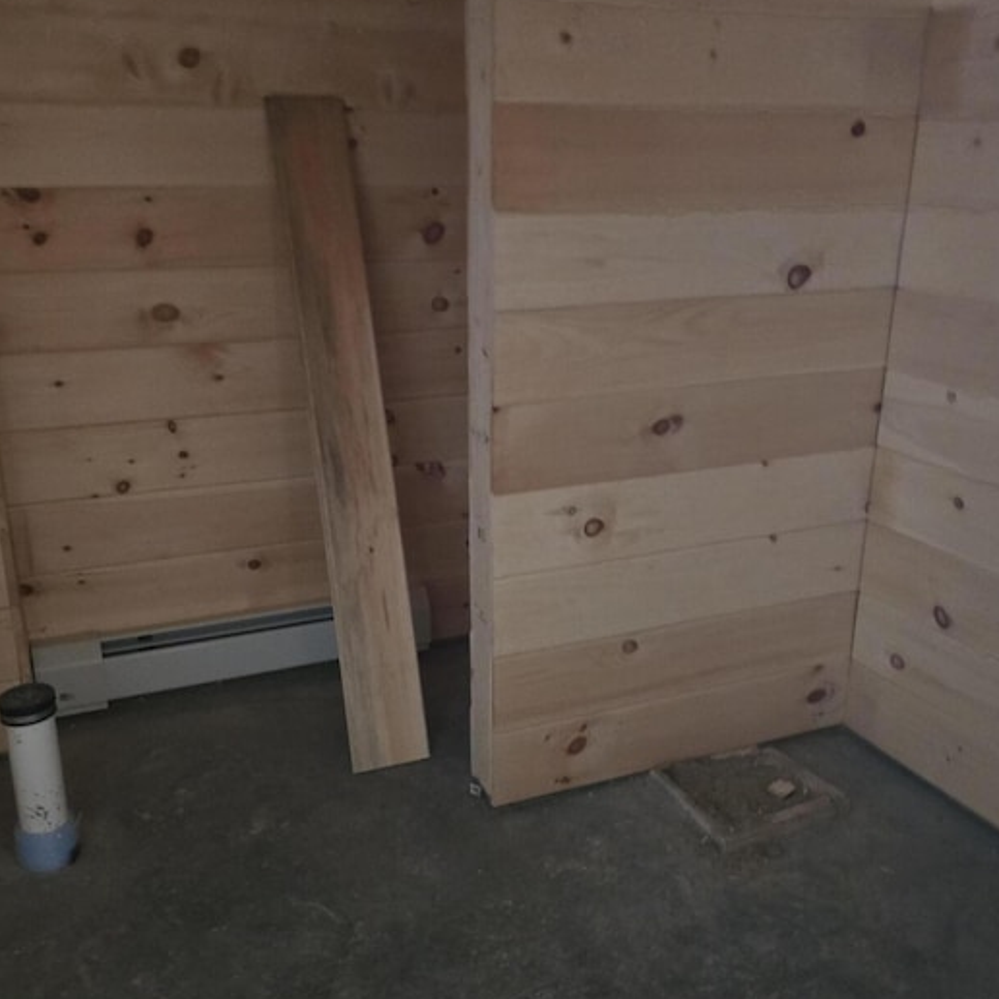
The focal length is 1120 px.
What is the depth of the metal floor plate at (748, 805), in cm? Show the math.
Endpoints: (654, 776), (842, 799)
Real size ~ 36.8 cm
Size in the image = sqrt((842 - 654)**2 + (799 - 776)**2) = 189 px
Depth = focal length * real size / size in the image = 1120 * 36.8 / 189 = 218.1 cm
